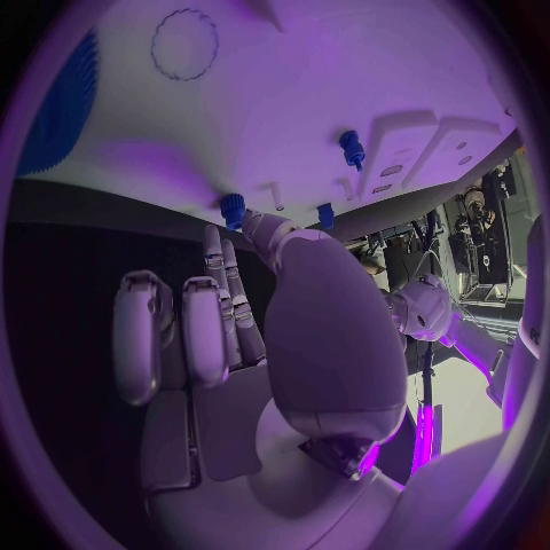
| distance camera to pixel (260, 186) (centimetres) | 12.5 |
| greater camera distance (pixel (172, 156), pixel (279, 187)) | pixel (279, 187) |
| camera-to-pixel (285, 186) distance (centimetres) | 13.5 |
| distance from camera to pixel (258, 205) (centimetres) | 15.6 |
| pixel (285, 186)–pixel (279, 187) distance (centimetres) | 1.0 |
| pixel (323, 215) depth (from camera) (centimetres) | 19.6 |
| pixel (395, 151) z-depth (centimetres) | 8.9 |
| pixel (323, 215) → pixel (395, 151) length (centimetres) | 11.4 |
